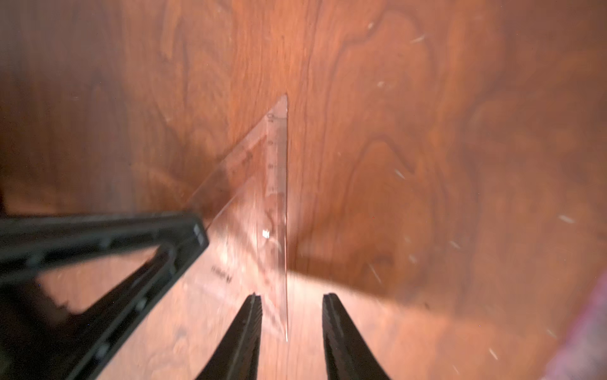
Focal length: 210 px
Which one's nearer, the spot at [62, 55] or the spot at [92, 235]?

the spot at [92, 235]

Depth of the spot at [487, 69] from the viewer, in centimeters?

7.7 cm

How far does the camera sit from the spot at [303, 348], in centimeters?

12.0 cm

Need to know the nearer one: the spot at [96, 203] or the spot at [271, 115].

the spot at [271, 115]

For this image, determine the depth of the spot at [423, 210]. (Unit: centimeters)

9.2 cm

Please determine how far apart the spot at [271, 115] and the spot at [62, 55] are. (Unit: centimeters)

12.1 cm

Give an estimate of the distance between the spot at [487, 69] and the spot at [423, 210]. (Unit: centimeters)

5.3 cm

